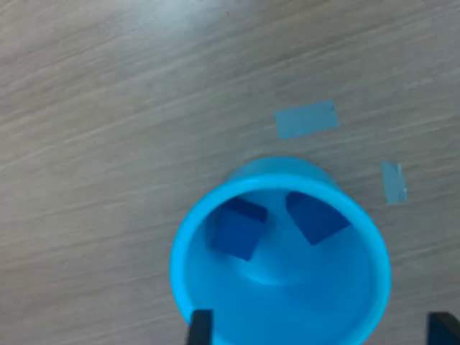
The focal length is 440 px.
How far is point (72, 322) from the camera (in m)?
0.312
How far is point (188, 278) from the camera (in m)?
0.210
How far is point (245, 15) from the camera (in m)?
0.242
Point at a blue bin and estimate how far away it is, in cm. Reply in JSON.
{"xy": [299, 292], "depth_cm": 26.2}
